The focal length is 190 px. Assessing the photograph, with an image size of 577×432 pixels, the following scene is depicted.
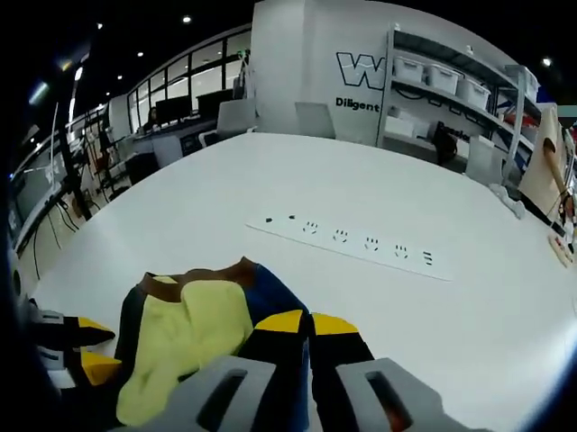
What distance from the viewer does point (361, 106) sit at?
1856 millimetres

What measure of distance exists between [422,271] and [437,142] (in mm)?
1815

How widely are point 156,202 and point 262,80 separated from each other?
2.225 metres

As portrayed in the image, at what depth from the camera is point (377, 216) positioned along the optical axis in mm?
286

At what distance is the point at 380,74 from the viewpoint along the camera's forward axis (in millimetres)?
1523

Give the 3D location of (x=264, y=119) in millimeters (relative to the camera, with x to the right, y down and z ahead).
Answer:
(-431, -1306, 2038)

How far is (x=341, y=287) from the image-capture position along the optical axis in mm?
183

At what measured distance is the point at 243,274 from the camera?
15.8cm

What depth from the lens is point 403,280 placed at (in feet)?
0.615

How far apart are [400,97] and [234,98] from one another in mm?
1983

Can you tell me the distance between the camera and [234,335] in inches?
4.53

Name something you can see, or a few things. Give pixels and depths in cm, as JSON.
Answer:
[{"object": "garment", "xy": [194, 329], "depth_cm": 10.5}, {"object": "white power strip", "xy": [347, 241], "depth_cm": 23.9}]

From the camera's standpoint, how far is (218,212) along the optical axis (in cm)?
28.4

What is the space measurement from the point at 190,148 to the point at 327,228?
1971mm

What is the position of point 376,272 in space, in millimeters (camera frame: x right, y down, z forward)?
(86, 52, 199)

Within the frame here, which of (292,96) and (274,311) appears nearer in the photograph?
(274,311)

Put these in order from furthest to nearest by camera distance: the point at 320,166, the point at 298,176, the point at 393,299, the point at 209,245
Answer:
the point at 320,166, the point at 298,176, the point at 209,245, the point at 393,299

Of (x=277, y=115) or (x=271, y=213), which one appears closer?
(x=271, y=213)
